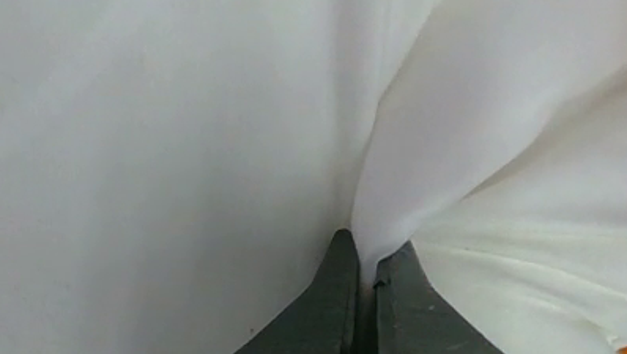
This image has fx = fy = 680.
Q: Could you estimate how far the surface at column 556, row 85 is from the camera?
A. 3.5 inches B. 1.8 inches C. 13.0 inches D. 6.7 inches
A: D.
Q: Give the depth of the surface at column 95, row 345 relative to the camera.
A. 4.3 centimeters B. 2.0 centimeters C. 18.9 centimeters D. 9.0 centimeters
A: C.
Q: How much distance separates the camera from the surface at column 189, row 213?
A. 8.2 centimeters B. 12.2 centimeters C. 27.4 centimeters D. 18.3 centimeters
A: D.
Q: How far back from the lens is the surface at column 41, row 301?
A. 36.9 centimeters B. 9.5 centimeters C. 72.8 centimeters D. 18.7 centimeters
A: D.
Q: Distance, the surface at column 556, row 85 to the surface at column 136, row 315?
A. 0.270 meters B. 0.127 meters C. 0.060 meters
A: B.
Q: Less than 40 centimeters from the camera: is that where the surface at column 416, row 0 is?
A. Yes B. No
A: A.
